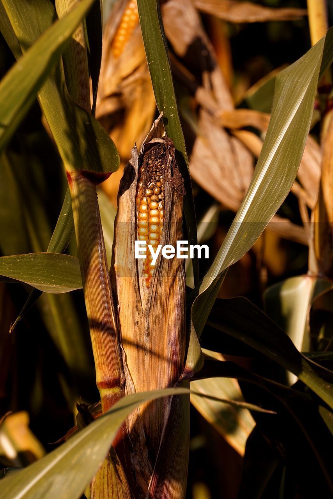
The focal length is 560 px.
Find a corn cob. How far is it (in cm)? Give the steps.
Position in the image: (151, 203)
Edges: (147, 287), (155, 146)
Apparent size = √((155 − 147)² + (287 − 146)²) = 141 px
True size ≈ 11.0 cm
Distance = focal length × true size ÷ apparent size = 560 × 11.0 ÷ 141 = 43.7 cm
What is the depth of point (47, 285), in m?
0.443
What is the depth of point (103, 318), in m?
0.408
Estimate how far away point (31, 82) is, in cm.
29.1
